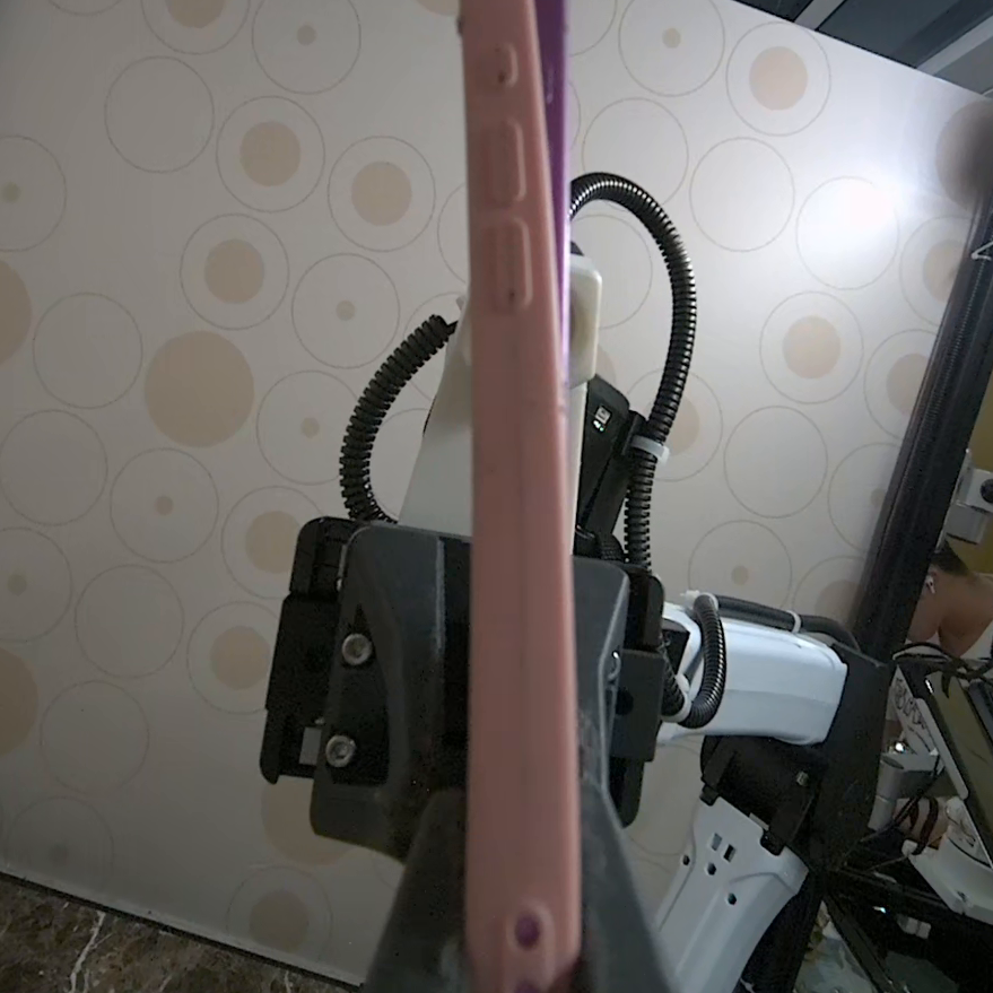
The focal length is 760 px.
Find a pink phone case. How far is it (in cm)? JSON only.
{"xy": [523, 732], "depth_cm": 7.3}
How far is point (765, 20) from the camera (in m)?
0.752
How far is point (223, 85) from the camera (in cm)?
74.4
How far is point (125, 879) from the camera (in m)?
0.739
